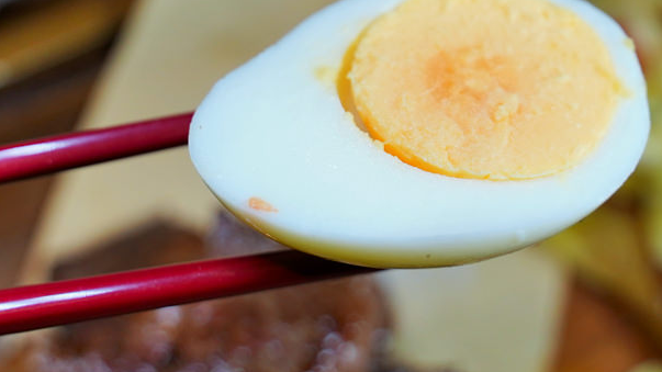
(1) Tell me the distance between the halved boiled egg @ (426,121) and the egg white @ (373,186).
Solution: 1 centimetre
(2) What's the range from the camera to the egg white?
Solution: 15 centimetres
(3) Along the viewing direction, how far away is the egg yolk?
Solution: 15 centimetres
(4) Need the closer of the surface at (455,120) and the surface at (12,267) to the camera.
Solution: the surface at (455,120)
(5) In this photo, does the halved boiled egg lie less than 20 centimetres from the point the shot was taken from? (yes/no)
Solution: yes
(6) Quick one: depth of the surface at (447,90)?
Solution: 15 centimetres
